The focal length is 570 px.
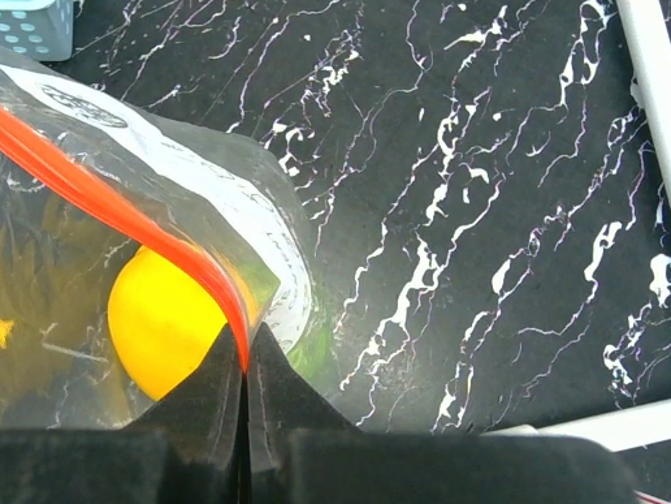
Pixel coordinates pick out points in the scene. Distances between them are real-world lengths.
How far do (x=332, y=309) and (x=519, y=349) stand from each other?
14.1 centimetres

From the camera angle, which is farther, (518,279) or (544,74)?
(544,74)

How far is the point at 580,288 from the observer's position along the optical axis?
1.467ft

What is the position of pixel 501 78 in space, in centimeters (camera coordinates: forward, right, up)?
(45.6, 12.4, 13.2)

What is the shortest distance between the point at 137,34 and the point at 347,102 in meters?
0.162

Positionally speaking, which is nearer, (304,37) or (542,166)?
(304,37)

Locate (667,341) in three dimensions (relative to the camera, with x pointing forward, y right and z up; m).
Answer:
(0.457, 0.245, -0.067)

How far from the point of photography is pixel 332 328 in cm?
40.0

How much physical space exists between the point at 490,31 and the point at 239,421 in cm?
44.1

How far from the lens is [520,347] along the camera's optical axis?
430mm

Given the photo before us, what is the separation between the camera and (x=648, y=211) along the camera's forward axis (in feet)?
1.538

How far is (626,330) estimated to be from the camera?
1.480 ft

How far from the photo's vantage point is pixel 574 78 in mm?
470

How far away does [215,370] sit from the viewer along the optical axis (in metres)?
0.107

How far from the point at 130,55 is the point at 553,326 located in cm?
36.6

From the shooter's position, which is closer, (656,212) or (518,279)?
(518,279)

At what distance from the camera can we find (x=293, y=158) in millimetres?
410

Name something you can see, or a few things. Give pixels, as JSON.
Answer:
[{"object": "zipper", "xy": [25, 153]}]
